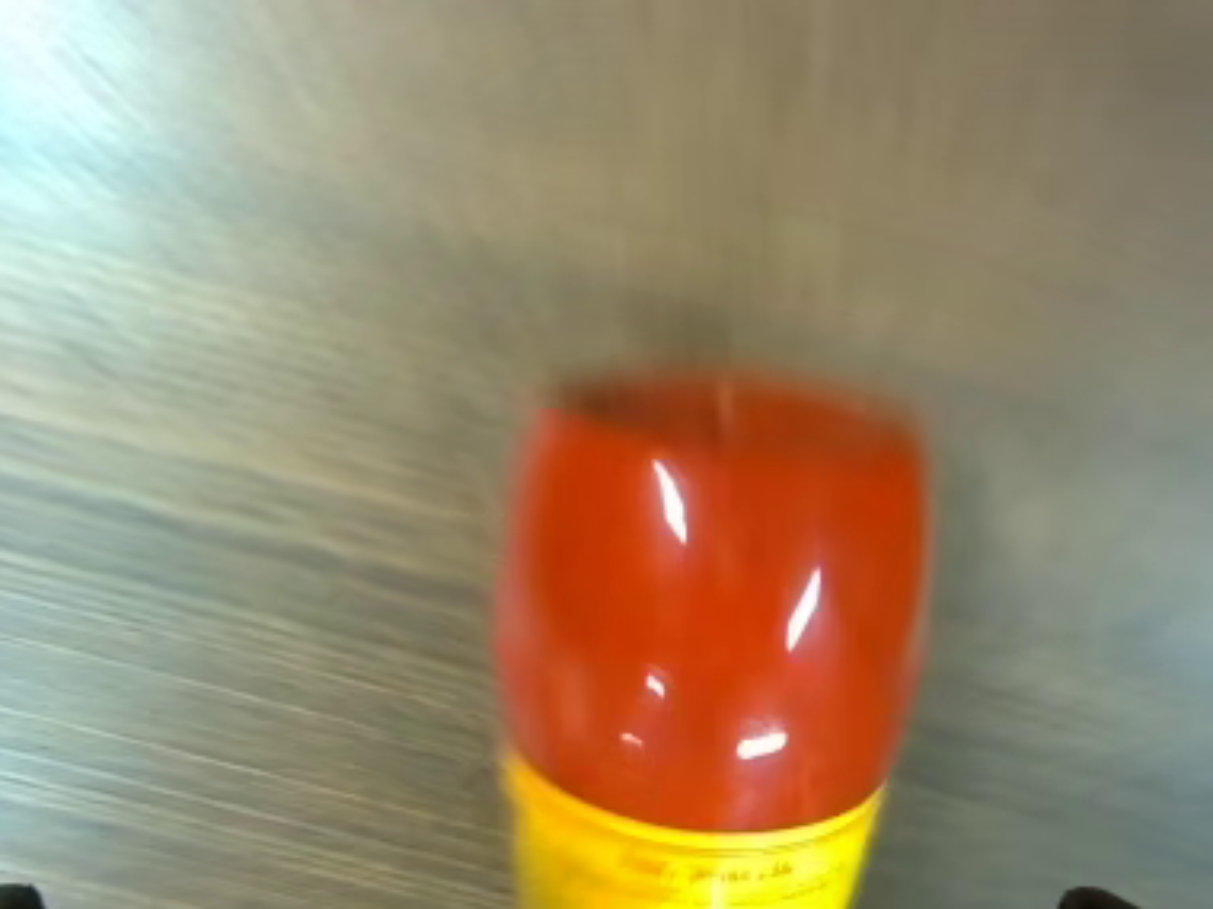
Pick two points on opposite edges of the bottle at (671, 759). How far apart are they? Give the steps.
Physical size ~ 5.6 cm
Edges: (505, 759), (892, 759)
Apparent size = 892 - 505 = 387 px
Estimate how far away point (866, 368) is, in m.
0.182
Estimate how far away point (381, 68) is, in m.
0.171
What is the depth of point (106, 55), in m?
0.171
